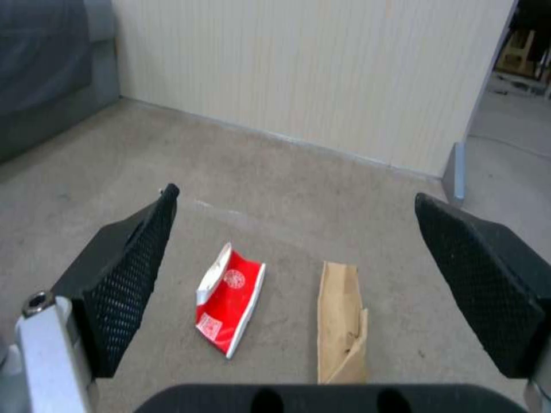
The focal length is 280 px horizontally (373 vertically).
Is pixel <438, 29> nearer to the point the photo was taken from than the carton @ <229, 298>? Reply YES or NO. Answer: NO
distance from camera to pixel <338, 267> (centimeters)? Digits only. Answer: 54.3
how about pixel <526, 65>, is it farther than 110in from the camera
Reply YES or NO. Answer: YES
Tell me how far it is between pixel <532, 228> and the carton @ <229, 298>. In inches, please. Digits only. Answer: 36.6
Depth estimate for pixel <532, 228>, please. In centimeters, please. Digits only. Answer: 84.6
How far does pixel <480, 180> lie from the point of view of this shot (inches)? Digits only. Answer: 41.0
